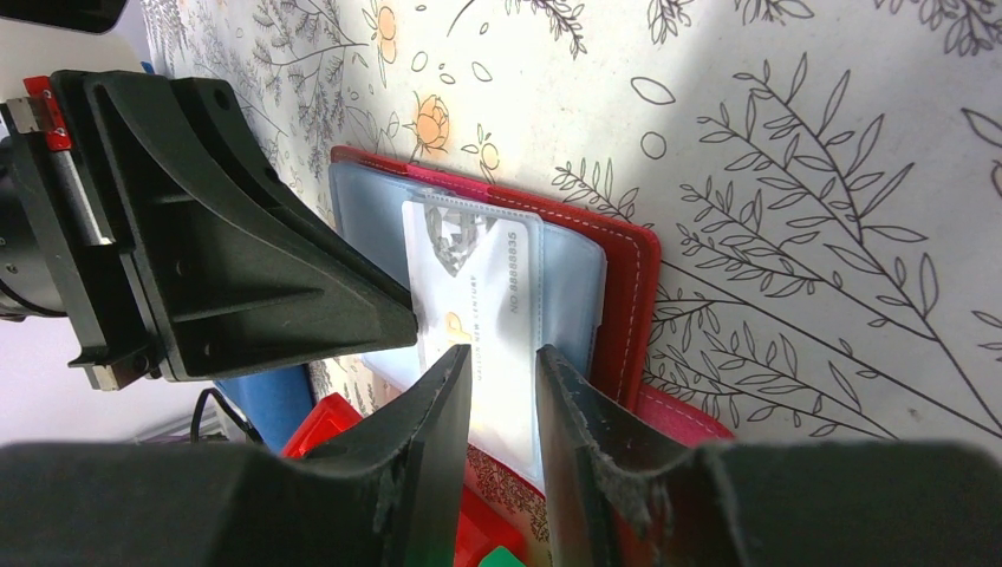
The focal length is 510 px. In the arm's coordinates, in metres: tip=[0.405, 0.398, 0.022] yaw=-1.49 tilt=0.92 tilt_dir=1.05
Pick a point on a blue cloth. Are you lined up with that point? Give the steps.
Blue cloth: pixel (269, 395)
Where the gripper would land if lowered straight down: (522, 343)
Offset right in the image: about -0.225 m
Offset up in the image: about -0.125 m
Image right, in the arm's axes = (cos(yaw), sin(yaw)) = (cos(-1.49), sin(-1.49)) = (0.081, -0.997)
Image up, in the arm's axes = (-sin(yaw), cos(yaw)) = (0.997, 0.081)
Move = offset right * image right + offset up * image up = -0.225 * (0.081, -0.997) + (-0.125) * (0.997, 0.081) = (-0.143, 0.214) m
Goal = tip + move = (0.405, 0.398) + (-0.143, 0.214) = (0.262, 0.612) m
Length of the move = sqrt((-0.143)^2 + 0.214^2) = 0.257 m
Lined up (within 0.02 m)? 0.257 >= 0.02, so no
